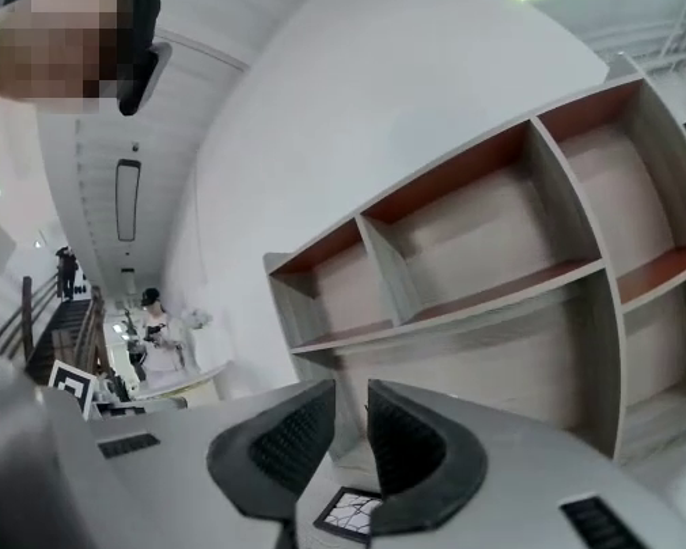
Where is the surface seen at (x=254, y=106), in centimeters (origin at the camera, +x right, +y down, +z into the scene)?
(-47.8, -89.9, 88.6)

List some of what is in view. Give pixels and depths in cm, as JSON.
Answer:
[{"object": "table", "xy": [188, 381], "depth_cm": 60.8}]

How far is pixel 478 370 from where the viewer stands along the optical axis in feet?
1.182

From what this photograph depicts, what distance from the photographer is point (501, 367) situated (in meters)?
0.331

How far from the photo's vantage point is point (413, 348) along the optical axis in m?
0.449

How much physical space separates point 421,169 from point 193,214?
1.871 m

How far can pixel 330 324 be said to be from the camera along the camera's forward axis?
0.586 meters

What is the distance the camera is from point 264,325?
837 millimetres

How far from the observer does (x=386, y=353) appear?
49.2 centimetres

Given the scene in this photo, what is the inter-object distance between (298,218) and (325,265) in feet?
0.686

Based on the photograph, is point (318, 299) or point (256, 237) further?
point (256, 237)

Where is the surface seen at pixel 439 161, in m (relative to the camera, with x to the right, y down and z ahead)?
(0.142, -0.170, 0.267)

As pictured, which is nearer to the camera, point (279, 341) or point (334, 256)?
point (334, 256)

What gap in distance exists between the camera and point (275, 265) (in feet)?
1.684

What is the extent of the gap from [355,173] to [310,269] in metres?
0.307

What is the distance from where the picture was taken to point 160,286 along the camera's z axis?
10.007 feet

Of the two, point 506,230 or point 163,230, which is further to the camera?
point 163,230

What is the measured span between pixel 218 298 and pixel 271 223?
723 millimetres
